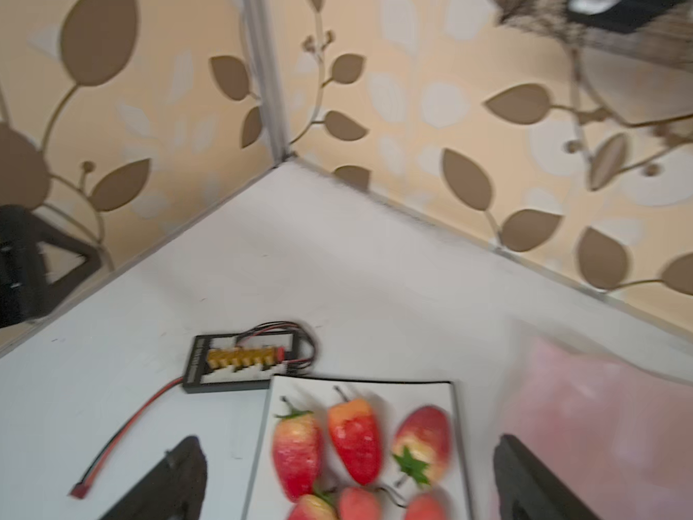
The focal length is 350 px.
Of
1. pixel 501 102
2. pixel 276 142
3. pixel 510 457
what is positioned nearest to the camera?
pixel 510 457

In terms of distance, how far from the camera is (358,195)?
0.68 m

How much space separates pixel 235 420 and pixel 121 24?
0.55 metres

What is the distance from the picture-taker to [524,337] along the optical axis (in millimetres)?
467

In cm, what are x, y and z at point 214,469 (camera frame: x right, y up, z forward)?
(-14.2, -21.0, 37.7)

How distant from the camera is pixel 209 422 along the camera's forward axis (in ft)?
1.33

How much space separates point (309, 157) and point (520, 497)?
0.75m

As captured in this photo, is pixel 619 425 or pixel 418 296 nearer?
pixel 619 425

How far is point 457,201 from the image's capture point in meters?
0.60

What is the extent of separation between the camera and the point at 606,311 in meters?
0.49

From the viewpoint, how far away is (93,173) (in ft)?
1.84

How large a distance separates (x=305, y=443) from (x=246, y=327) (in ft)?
0.61

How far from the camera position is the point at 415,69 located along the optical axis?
517mm

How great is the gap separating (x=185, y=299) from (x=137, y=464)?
0.690ft

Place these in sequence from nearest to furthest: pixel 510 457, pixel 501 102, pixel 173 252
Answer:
1. pixel 510 457
2. pixel 501 102
3. pixel 173 252

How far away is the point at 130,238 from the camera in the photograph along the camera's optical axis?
2.135ft

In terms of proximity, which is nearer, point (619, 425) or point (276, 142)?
point (619, 425)

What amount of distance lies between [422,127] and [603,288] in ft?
1.19

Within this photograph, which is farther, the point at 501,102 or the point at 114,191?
the point at 114,191

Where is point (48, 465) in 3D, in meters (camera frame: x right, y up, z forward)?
(-0.326, -0.209, 0.383)

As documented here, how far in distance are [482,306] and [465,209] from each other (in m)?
0.18

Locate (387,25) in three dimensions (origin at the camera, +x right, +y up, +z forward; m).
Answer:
(0.061, 0.323, 0.506)

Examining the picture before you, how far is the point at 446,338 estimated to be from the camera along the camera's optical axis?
46.8cm
